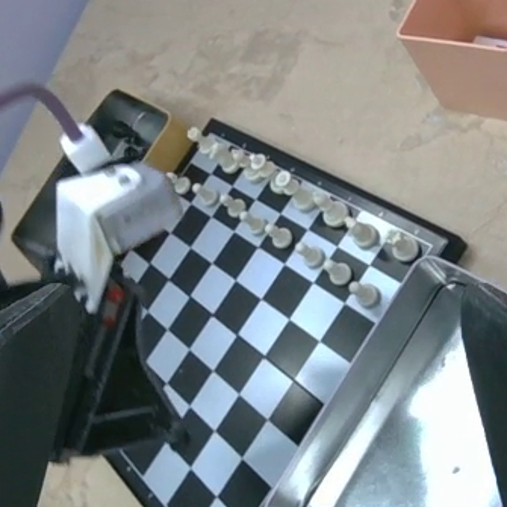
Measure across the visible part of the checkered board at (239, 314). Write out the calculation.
Actual size ≈ 24.9 cm
Endpoints: (145, 506), (294, 205)
Size in pixels = sqrt((294 - 145)^2 + (506 - 205)^2) = 336 px
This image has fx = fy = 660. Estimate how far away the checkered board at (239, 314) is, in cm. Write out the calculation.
Depth = focal length * actual size / size in pixels = 660 * 24.9 / 336 = 48.9 cm
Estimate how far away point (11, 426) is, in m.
0.113
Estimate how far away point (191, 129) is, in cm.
60.1
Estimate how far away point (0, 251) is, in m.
0.742
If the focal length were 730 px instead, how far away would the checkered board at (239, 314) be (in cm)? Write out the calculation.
Depth = focal length * actual size / size in pixels = 730 * 24.9 / 336 = 54.1 cm
